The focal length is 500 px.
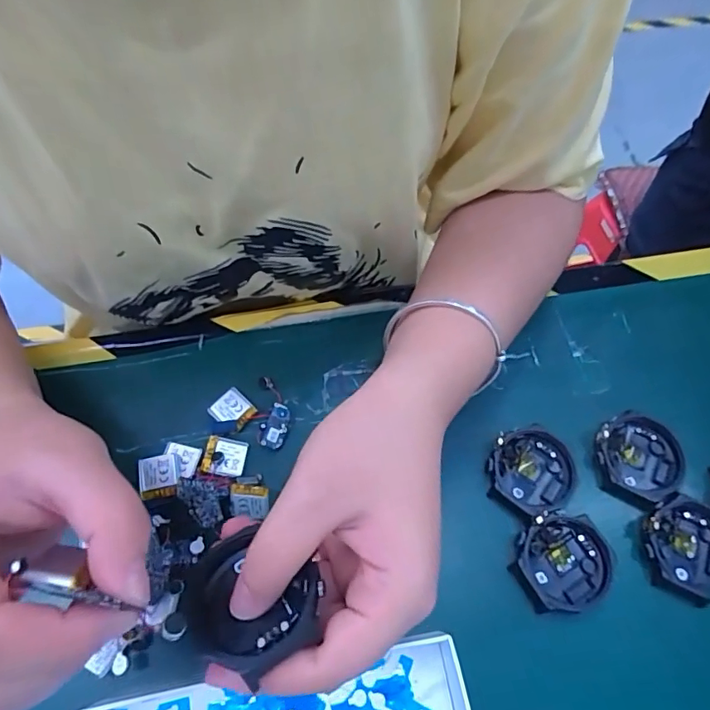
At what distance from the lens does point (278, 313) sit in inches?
13.18

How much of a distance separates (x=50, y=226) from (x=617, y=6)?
0.920ft

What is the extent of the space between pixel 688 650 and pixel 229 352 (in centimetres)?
51.1

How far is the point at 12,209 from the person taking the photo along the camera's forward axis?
0.753 ft

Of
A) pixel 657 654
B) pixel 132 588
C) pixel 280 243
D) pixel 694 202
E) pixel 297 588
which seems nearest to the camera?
pixel 132 588

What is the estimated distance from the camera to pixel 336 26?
0.194 meters

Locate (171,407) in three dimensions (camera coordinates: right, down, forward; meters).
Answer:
(-0.114, 0.032, 0.310)

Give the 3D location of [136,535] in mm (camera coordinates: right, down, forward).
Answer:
(-72, 59, 164)

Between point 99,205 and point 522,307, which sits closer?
point 99,205

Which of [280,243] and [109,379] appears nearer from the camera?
[280,243]

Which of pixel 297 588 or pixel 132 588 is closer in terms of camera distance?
pixel 132 588

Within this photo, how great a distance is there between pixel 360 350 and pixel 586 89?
18.9 centimetres

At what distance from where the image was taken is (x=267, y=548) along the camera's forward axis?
0.582 feet

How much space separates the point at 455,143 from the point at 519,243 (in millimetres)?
67

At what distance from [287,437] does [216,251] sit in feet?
0.383

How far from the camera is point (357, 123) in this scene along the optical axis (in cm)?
21.8

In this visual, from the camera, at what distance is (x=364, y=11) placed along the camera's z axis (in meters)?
0.191

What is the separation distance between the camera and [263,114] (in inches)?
8.53

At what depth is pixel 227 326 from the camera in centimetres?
33.4

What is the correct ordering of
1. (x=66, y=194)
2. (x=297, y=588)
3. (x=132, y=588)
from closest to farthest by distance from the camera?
(x=132, y=588), (x=297, y=588), (x=66, y=194)

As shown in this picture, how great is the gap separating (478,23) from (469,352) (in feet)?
0.473

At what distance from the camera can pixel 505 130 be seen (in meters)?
0.255

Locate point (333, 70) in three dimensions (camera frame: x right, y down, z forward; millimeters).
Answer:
(-9, -116, 203)
